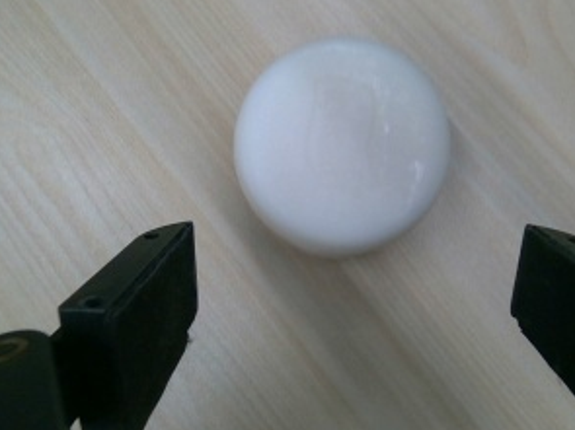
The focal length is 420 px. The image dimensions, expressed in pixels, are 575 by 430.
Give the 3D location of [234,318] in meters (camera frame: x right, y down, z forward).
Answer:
(-0.019, 0.037, 0.152)

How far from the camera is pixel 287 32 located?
156 mm

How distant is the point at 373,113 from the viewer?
11.8 cm

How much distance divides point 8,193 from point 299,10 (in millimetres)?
125

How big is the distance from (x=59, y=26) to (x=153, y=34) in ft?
0.113

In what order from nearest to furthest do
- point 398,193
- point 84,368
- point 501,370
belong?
point 84,368 < point 398,193 < point 501,370

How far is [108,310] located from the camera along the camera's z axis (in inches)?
2.52

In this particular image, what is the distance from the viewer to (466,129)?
15.2cm

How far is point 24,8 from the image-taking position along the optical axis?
0.160m

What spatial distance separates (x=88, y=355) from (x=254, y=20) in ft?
0.433

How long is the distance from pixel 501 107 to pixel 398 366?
103mm

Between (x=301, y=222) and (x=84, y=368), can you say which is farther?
(x=301, y=222)

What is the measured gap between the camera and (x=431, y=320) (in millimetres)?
150

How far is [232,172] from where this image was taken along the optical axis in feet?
0.507

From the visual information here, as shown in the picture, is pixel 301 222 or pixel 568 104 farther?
pixel 568 104

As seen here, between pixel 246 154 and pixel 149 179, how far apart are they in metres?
0.052

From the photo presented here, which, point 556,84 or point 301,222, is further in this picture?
point 556,84

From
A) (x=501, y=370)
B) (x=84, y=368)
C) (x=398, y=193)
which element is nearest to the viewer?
(x=84, y=368)

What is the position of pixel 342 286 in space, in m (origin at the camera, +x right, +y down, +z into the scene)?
(0.020, 0.026, 0.152)

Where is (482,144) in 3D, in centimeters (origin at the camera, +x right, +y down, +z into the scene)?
(7.2, -2.6, 15.2)

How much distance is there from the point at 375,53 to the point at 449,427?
13.0cm

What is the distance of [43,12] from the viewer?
0.524 ft

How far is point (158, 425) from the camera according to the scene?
0.496ft
